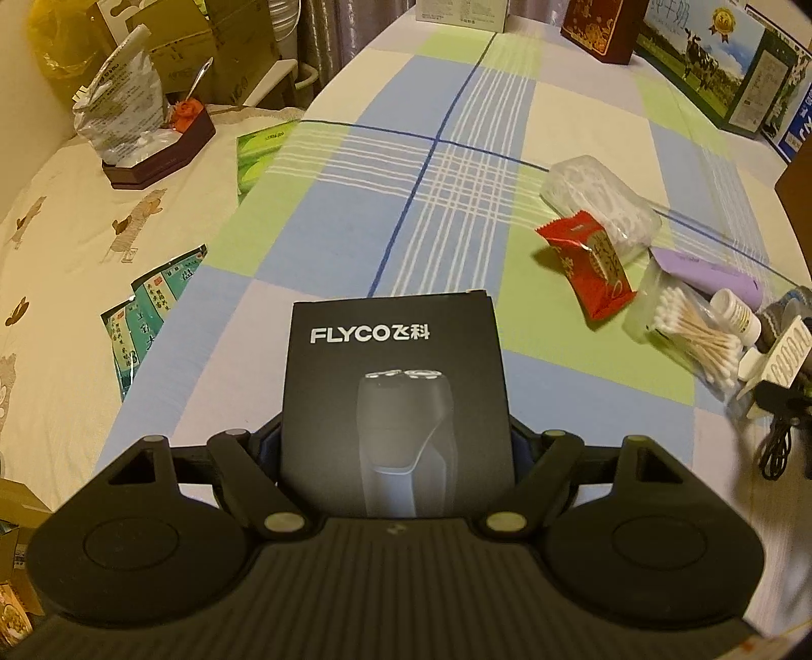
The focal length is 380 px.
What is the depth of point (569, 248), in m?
0.207
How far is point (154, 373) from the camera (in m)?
0.194
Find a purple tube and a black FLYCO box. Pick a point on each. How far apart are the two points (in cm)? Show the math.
Purple tube: at (706, 275), depth ≈ 20.9 cm
Black FLYCO box: at (396, 425), depth ≈ 11.5 cm
Offset across the image ≈ 23.7 cm
Depth offset = 20.9 − 11.5 = 9.4 cm
Distance = √(offset across the image² + depth offset²) = √(23.7² + 9.4²) = 25.5 cm
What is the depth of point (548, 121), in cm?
30.7
